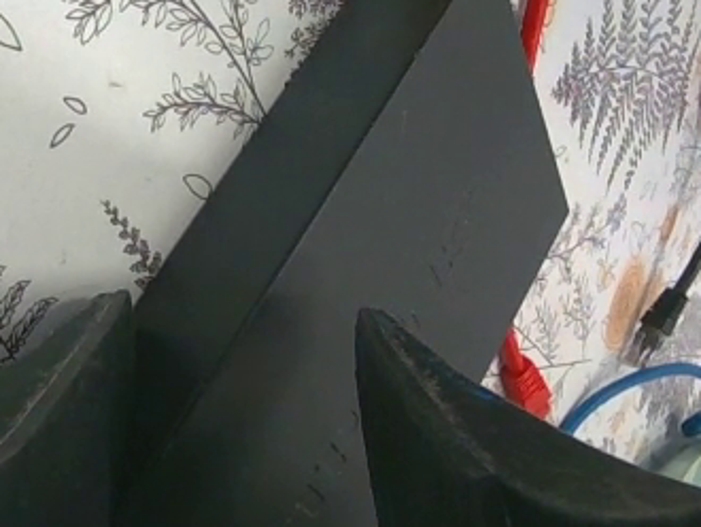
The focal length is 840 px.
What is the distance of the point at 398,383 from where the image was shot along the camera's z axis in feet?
0.366

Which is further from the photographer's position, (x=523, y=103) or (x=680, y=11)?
(x=680, y=11)

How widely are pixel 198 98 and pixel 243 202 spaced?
2.1 centimetres

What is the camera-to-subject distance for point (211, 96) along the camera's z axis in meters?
0.155

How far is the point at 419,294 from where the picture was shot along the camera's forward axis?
18.6cm

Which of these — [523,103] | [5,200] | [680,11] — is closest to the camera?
[5,200]

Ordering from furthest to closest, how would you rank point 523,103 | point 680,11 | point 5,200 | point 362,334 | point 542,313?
point 680,11 > point 542,313 > point 523,103 > point 362,334 > point 5,200

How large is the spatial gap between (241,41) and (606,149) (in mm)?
216

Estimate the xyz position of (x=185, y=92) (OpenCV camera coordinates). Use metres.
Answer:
(-0.030, -0.031, 0.150)

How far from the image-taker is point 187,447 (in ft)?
0.466

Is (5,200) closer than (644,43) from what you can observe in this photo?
Yes

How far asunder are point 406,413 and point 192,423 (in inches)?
1.94

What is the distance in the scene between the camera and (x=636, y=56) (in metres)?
0.336

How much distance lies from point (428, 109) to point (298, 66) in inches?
1.12

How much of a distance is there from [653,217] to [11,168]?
0.348 meters

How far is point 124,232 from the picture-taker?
14.7 centimetres

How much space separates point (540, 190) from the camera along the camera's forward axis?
22.1 centimetres

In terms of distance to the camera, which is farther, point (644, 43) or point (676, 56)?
point (676, 56)

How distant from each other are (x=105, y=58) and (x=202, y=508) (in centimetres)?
8.1

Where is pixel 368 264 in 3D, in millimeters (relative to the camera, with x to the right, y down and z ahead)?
(3, 0, 168)

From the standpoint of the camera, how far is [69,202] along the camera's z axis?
13.5 centimetres

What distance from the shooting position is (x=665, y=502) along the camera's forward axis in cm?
6.9

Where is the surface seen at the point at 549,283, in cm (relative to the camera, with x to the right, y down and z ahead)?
(7.4, 0.7, 32.4)
